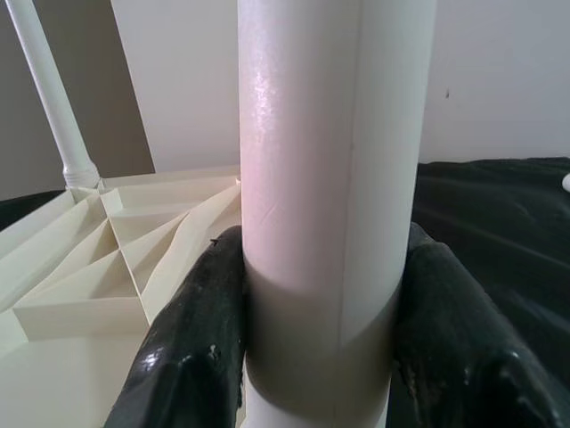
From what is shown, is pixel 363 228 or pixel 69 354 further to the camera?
pixel 69 354

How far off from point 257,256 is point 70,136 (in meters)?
0.524

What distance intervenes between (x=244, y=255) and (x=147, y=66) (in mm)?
581

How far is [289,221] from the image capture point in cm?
6.5

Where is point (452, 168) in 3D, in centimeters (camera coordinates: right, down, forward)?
(24.1, -5.9, 52.1)

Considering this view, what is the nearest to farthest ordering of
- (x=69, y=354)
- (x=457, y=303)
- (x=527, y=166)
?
(x=457, y=303), (x=69, y=354), (x=527, y=166)

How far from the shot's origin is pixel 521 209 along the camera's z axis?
405mm

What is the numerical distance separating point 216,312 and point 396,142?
0.141 feet

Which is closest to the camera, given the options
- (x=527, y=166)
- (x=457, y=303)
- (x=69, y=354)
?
(x=457, y=303)

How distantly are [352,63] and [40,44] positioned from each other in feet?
1.812

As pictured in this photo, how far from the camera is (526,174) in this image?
1.574ft

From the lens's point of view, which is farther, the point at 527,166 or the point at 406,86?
the point at 527,166

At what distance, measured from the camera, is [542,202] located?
41.4cm

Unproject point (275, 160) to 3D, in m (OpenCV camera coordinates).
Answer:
(-0.002, -0.009, 0.065)

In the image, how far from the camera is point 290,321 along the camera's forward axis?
0.069m

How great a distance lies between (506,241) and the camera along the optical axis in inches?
13.51

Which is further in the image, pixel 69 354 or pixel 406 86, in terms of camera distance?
pixel 69 354

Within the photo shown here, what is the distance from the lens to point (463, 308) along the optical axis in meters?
0.060

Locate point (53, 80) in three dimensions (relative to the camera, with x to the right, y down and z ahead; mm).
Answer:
(-306, -170, 479)

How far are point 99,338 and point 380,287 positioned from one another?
261 mm

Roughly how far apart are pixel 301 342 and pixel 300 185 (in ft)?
0.100

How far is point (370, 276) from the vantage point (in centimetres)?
6.6

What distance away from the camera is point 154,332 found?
6.2cm
